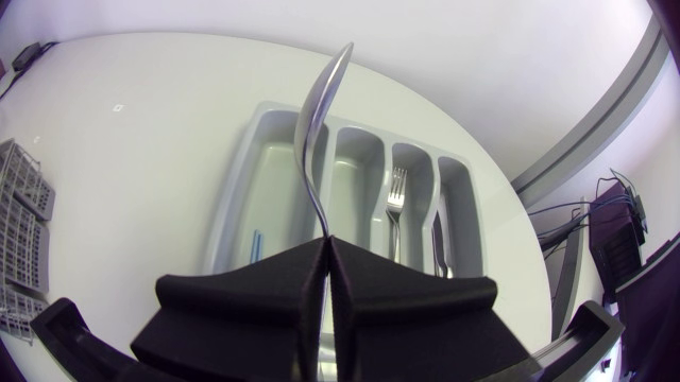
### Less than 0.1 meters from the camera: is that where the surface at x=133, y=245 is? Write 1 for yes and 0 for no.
0

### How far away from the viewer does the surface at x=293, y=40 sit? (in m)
Approximately 0.45 meters

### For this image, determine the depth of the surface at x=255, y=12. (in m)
Approximately 0.39 meters

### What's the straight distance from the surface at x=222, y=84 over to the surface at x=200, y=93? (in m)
Approximately 0.04 meters

